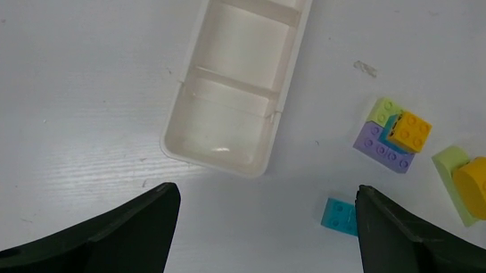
Prompt: The purple brick at column 367, row 143 sits toward which compass direction, east or west, if this photo was taken with the camera level and looking north?
Response: east

Prompt: Which side of the frame, right or left, holds the pale green lego at column 385, row 107?
Response: right

